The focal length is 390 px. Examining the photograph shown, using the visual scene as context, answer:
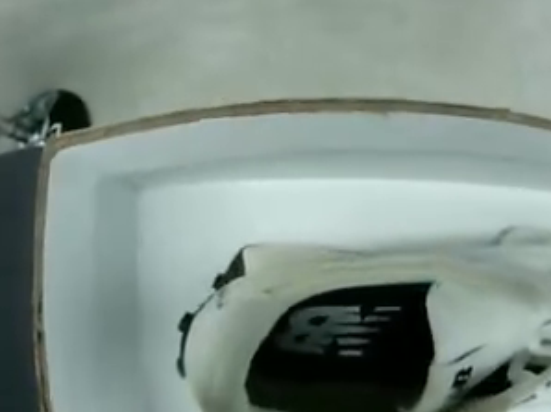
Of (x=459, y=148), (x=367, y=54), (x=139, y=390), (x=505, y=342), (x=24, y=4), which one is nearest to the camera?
(x=505, y=342)

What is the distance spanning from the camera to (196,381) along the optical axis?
0.407ft

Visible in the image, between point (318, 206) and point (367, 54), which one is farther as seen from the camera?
point (367, 54)

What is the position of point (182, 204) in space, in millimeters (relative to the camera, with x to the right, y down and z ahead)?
(-57, -2, 235)

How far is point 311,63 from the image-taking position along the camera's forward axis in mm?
1101

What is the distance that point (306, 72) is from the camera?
1097 mm

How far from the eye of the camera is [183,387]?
0.214 meters

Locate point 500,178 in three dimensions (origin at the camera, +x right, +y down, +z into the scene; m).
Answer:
(0.142, -0.024, 0.219)

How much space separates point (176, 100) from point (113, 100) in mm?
206

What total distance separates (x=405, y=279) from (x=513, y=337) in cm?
5.3

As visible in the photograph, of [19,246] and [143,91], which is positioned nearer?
[19,246]

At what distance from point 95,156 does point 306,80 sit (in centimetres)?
101.0

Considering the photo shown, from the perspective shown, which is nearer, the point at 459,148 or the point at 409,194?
the point at 459,148

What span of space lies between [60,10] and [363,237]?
1502 millimetres

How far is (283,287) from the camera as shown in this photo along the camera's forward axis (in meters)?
0.133

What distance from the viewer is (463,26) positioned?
1110 millimetres

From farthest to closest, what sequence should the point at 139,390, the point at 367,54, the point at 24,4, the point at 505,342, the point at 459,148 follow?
the point at 24,4, the point at 367,54, the point at 139,390, the point at 459,148, the point at 505,342

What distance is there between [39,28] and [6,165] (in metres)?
1.330

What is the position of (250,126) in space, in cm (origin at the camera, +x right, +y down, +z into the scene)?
(-0.9, -3.1, 15.1)

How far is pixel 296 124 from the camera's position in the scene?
0.495 ft

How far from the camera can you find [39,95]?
1130 millimetres

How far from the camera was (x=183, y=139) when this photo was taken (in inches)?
6.11

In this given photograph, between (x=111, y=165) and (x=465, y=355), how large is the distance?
173 millimetres
